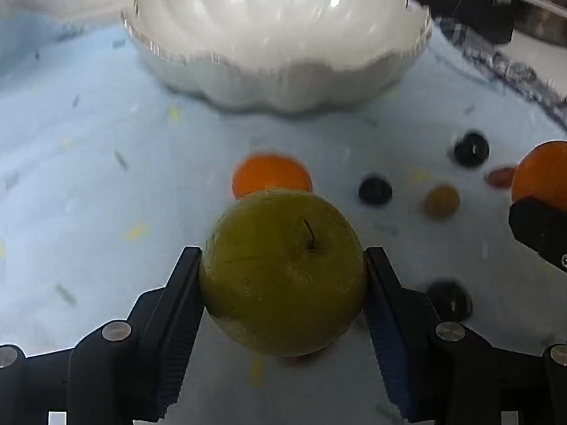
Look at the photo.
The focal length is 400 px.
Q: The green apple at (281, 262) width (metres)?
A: 0.043 m, roughly.
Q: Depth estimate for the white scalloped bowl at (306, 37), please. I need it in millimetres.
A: It's about 420 mm away.
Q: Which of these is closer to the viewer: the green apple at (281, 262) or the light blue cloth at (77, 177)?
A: The green apple is closer.
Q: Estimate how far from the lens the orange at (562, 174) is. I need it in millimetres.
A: 127 mm.
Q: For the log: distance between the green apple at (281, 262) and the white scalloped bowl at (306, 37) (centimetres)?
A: Looks like 36.3 cm.
